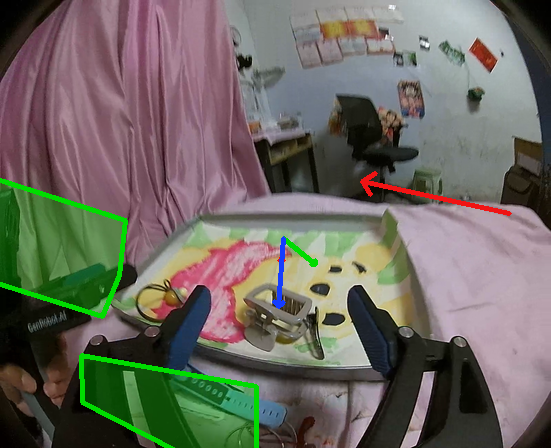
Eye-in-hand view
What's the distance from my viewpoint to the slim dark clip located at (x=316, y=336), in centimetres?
About 17.0 centimeters
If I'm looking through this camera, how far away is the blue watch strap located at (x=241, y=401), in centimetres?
About 11.9 centimeters
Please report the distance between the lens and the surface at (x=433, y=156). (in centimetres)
About 150.3 centimeters
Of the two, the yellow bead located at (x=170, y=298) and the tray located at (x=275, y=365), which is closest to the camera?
The tray
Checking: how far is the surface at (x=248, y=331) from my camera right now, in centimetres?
About 18.0 centimeters
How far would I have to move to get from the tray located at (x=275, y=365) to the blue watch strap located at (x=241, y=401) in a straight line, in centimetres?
About 4.2 centimeters
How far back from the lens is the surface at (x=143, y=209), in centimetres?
About 70.7 centimeters
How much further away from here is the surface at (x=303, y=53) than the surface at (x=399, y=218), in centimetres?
About 108.0 centimeters
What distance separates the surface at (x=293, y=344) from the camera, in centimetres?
About 17.1 centimeters
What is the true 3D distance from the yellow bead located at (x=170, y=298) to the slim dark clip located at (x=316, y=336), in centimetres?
About 17.3 centimeters
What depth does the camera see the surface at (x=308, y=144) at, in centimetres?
About 170.4 centimeters
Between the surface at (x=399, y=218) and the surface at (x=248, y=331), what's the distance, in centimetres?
About 38.7 centimeters
